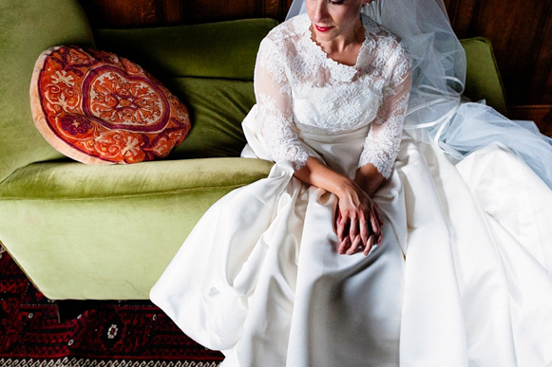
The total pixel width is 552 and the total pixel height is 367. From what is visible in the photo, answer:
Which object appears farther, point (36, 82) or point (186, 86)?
point (186, 86)

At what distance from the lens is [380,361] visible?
155 cm

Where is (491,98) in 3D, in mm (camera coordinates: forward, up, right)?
(2073, 318, 800)

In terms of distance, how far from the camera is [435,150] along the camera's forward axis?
5.73 ft

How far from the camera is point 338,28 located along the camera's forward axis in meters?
1.50

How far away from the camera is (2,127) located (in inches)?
58.8

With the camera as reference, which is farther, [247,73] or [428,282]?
[247,73]

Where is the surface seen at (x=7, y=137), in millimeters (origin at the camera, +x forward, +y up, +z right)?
(1510, 124, -727)

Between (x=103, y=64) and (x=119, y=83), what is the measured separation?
3.3 inches

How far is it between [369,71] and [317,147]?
0.28 m

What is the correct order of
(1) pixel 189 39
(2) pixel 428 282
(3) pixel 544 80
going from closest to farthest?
(2) pixel 428 282 → (1) pixel 189 39 → (3) pixel 544 80

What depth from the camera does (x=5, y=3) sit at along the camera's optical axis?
65.0 inches

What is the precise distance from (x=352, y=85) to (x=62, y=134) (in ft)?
2.78

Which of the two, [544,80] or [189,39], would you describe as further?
[544,80]

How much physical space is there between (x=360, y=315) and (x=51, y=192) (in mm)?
887

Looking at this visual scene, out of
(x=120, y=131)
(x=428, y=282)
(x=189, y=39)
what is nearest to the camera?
(x=428, y=282)

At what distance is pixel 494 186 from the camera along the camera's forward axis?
62.9 inches

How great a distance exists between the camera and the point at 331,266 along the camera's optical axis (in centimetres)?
143

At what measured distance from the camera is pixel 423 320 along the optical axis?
1.45 m

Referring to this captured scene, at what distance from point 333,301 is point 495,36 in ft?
5.07

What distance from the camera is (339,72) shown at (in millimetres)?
1599

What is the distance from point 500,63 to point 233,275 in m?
1.69

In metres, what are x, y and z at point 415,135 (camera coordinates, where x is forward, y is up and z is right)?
(1.79, 0.16, 0.45)
